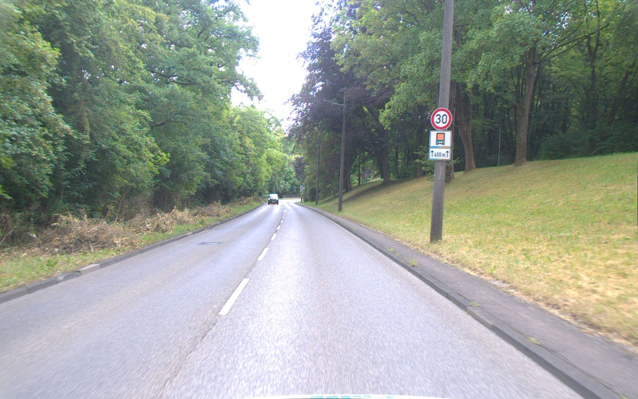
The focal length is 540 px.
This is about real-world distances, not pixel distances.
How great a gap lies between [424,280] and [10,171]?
10493 millimetres

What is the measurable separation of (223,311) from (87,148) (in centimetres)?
1079

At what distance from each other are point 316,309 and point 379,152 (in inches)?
2215

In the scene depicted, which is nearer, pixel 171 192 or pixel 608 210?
pixel 608 210

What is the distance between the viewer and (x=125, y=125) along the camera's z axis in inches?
714

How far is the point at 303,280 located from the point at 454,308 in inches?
127

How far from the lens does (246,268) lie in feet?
37.5

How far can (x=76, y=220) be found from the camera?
14685 millimetres

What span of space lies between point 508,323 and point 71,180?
15.4m

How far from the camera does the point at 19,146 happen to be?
12424mm

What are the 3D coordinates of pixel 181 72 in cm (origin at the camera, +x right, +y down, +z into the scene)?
(-770, -633, 2889)

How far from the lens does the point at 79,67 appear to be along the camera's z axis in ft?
50.5

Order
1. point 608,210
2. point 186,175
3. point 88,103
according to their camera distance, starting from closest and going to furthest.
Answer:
point 608,210, point 88,103, point 186,175

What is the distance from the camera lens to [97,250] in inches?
504

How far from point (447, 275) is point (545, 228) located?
15.1 feet

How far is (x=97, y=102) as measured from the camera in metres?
15.9

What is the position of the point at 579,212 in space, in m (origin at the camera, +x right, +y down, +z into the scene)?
(6.64, 0.42, 13.94)

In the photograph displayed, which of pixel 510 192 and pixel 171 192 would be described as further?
pixel 171 192

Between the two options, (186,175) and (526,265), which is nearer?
(526,265)

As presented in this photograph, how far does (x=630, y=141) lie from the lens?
32.4 m

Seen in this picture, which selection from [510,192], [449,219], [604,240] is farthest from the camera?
[510,192]

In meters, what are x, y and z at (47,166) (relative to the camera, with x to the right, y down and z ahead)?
(-6.90, -0.71, 13.36)

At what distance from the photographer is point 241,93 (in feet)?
138
